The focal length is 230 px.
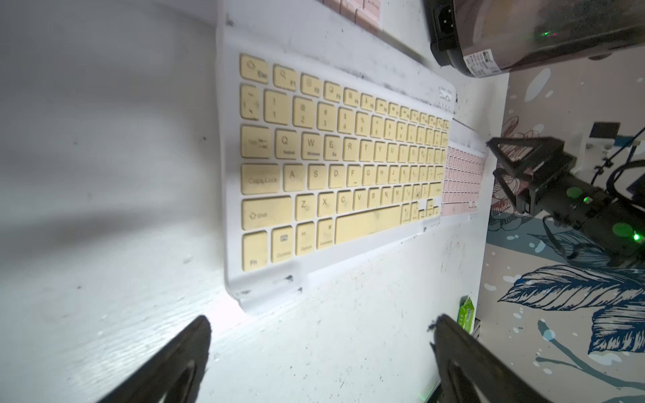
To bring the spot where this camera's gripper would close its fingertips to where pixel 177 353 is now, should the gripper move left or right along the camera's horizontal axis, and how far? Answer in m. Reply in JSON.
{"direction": "left", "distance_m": 0.046}

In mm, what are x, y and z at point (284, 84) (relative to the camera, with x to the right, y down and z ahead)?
(-19, -55, 117)

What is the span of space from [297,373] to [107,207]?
7.52 inches

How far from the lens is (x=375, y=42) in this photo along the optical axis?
0.155m

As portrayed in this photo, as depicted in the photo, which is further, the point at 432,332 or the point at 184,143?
the point at 432,332

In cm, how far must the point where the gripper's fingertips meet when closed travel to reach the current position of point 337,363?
18.4

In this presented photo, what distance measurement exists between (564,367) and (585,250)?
0.263 m

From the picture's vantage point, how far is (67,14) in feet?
0.298

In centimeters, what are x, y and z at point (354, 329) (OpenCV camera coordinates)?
(3.7, 13.7, 25.0)

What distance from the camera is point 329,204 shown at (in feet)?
0.495

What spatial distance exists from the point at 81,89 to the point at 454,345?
0.581 ft

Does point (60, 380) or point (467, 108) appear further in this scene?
point (467, 108)

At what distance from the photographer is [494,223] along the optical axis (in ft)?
1.937

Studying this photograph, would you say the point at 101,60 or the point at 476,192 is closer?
the point at 101,60

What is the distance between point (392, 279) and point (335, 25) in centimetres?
26.1

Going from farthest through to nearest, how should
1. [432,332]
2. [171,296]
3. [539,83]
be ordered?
[539,83] > [432,332] > [171,296]

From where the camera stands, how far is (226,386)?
0.160 meters

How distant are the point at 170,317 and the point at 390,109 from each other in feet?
0.649

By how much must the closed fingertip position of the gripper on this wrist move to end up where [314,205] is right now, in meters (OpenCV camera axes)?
(-0.004, -0.046, 0.047)

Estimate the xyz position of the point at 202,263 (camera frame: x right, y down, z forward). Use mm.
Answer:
(-72, 38, 138)

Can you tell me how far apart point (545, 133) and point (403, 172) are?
0.529 metres

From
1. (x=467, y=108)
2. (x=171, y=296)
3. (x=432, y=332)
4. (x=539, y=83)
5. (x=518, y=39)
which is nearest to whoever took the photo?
(x=171, y=296)

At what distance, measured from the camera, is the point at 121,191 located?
10.9cm

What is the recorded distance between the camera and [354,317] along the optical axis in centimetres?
24.7

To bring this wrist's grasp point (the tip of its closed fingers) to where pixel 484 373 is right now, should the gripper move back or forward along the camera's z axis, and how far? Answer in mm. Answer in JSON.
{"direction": "back", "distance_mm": 28}

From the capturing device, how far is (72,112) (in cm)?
9.5

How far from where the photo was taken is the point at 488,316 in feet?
2.064
